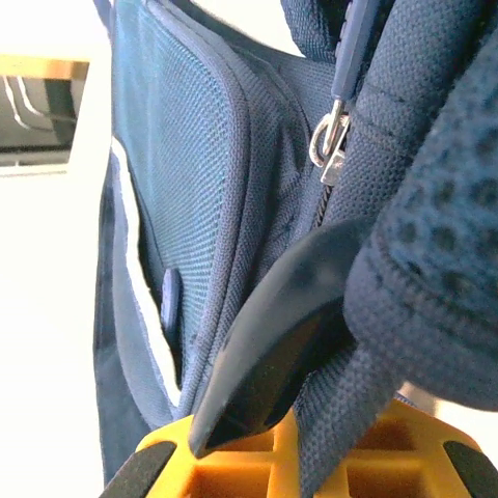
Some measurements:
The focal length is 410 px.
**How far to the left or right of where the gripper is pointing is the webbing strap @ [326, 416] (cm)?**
0.2cm right

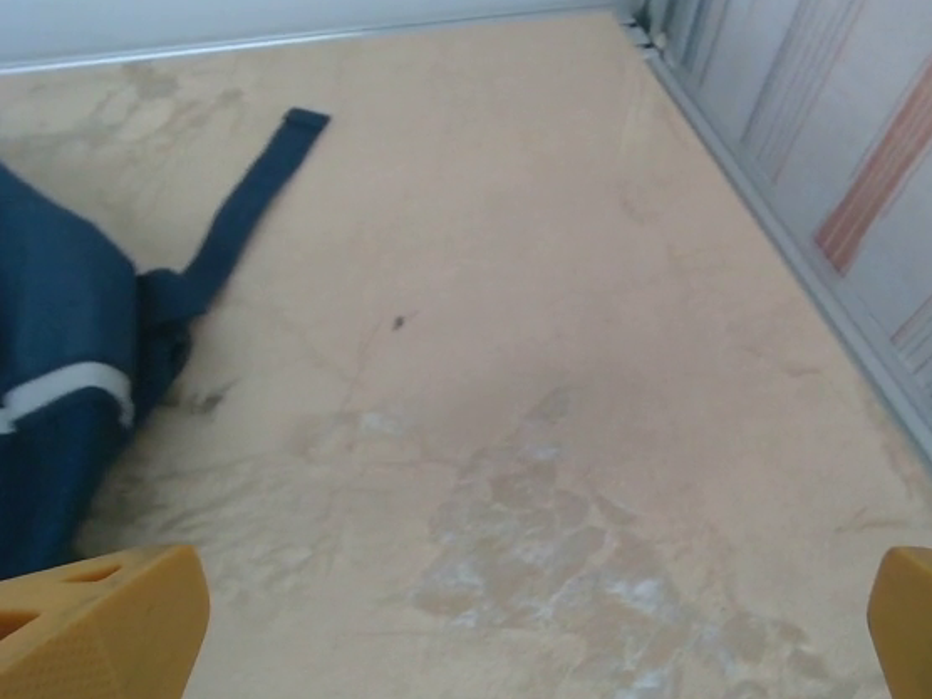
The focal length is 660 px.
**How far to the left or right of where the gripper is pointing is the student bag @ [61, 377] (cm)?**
16.7cm left

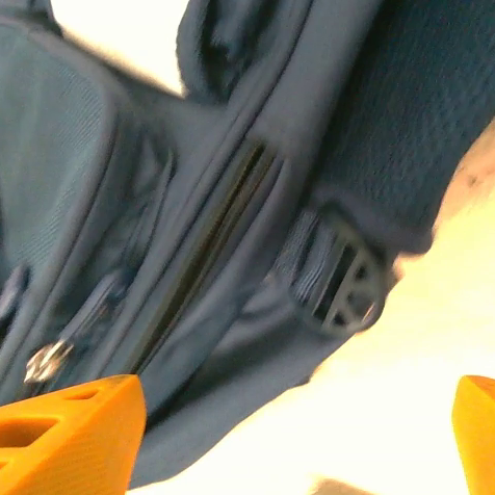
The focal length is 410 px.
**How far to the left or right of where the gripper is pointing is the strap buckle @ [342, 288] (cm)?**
1.2cm right

